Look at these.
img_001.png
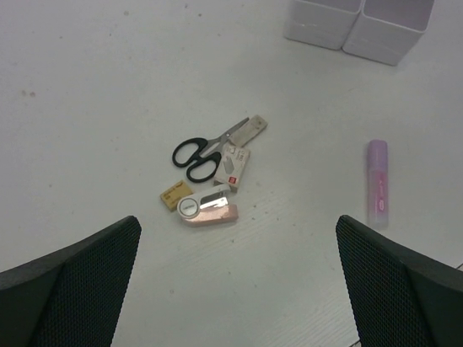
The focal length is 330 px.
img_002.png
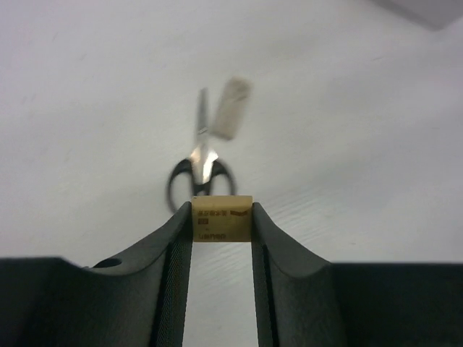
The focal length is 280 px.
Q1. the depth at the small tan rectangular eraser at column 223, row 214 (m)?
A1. 0.138 m

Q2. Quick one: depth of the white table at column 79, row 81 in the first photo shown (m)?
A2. 0.452 m

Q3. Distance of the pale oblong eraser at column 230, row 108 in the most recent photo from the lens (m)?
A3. 0.274 m

